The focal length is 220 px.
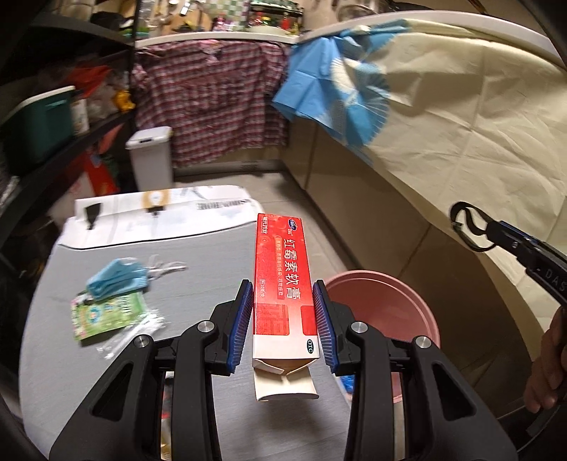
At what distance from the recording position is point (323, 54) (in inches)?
22.80

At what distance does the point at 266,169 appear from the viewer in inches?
51.21

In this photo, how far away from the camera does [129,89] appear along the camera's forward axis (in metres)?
0.672

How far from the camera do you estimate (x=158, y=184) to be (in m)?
0.879

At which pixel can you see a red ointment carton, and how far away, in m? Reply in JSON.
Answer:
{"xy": [283, 284], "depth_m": 0.120}

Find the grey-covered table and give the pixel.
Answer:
(71,378)

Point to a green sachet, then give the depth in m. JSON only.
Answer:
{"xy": [106, 313], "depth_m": 0.198}

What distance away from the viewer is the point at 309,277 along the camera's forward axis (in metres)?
0.127

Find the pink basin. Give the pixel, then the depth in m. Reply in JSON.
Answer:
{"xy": [390, 301], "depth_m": 0.389}

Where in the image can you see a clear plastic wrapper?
(135, 331)

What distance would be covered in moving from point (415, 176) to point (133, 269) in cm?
48.8

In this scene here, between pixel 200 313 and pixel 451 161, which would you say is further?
pixel 451 161

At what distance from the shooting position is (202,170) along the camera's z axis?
1.155 m

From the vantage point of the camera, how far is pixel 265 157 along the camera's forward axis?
123.0 cm

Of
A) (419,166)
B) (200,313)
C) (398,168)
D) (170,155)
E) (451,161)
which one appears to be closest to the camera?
(200,313)

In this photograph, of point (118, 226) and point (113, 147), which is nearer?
point (118, 226)

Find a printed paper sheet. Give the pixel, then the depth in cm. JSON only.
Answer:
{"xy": [159, 208], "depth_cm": 38.4}

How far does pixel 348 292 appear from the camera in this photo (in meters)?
0.402

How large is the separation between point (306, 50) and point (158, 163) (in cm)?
82.2

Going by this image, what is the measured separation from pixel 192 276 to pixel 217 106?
0.948 metres

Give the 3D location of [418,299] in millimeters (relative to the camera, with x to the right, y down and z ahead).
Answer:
(255, 129, 341)

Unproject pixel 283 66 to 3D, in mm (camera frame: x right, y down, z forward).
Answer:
(0, -813, 853)

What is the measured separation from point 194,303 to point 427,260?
0.457 m
